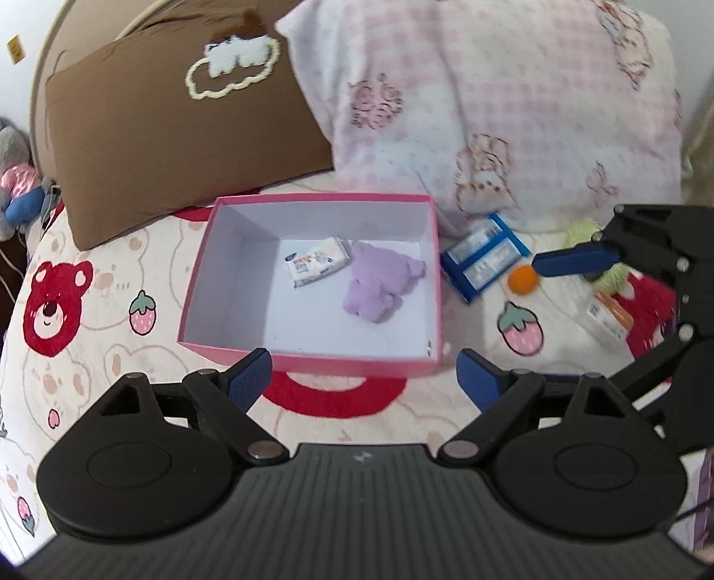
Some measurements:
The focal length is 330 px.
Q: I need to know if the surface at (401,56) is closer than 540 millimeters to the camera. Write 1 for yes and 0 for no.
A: 1
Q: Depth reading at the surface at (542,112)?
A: 368 millimeters
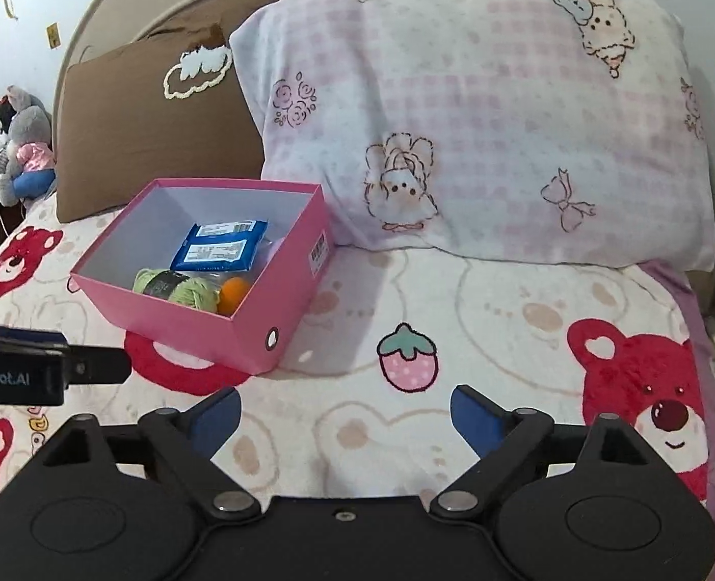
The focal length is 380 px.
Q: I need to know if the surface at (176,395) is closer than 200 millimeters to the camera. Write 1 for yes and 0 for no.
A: 0
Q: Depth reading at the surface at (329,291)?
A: 449 millimeters
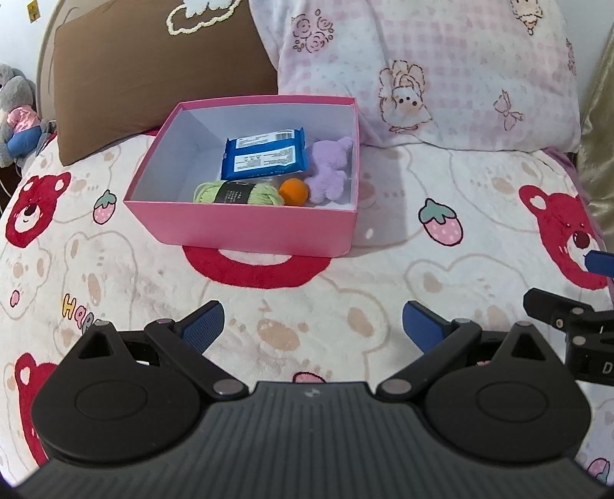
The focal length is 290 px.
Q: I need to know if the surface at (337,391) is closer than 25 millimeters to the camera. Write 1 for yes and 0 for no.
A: 0
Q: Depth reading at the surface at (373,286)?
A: 355 millimeters
